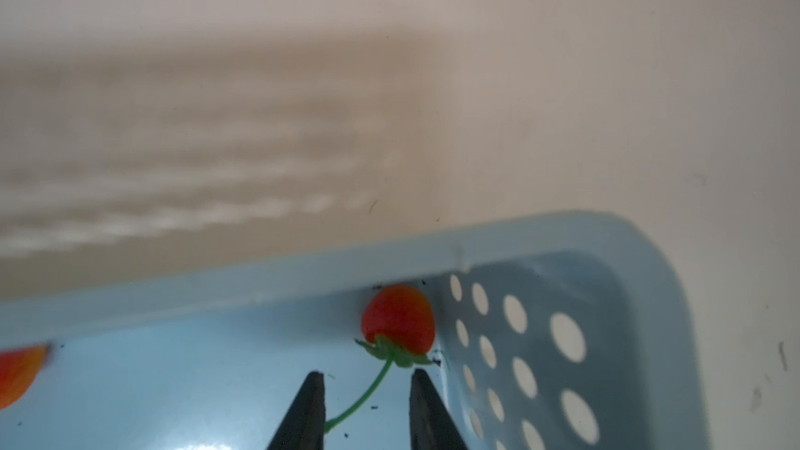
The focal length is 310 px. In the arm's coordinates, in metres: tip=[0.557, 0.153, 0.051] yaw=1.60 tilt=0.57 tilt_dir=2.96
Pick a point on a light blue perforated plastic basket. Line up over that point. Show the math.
Light blue perforated plastic basket: at (155, 404)
Spot straight below the gripper: (346, 355)
Error right in the image ≈ -0.073 m
Error up in the image ≈ -0.015 m
Image right, in the arm's axes = (cos(yaw), sin(yaw)) = (cos(1.60), sin(1.60)) = (-0.029, 1.000)
Image up, in the arm's axes = (-sin(yaw), cos(yaw)) = (-1.000, -0.029)
Move = error right × image right + error up × image up = -0.073 × (-0.029, 1.000) + (-0.015) × (-1.000, -0.029) = (0.017, -0.073) m
New position = tip + move = (0.557, 0.153) + (0.017, -0.073) = (0.574, 0.080) m
Distance to move = √(0.017² + (-0.073)²) = 0.075 m
Lined up before the move (within 0.02 m)? 0.075 ≥ 0.02, so no
